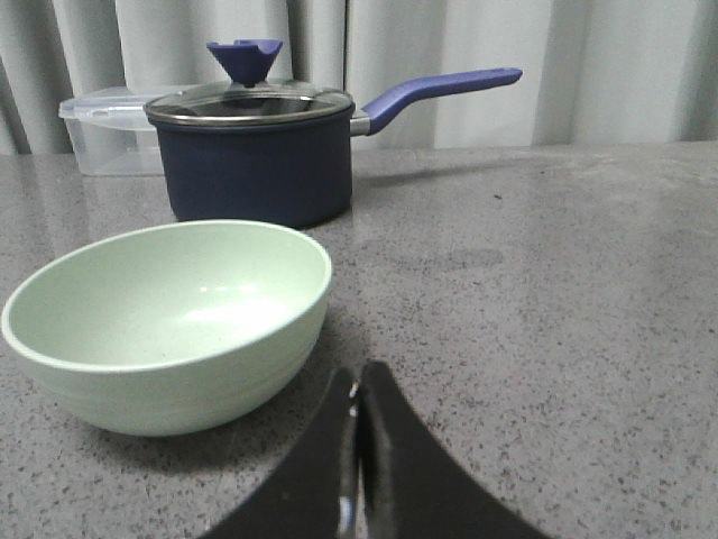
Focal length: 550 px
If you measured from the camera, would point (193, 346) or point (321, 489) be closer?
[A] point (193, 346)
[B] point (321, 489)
[B]
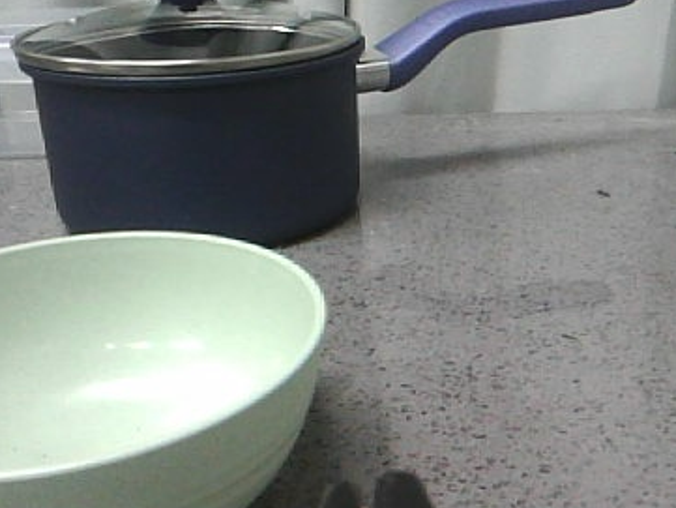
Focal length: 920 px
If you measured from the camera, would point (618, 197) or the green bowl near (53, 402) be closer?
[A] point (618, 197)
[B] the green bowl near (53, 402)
[B]
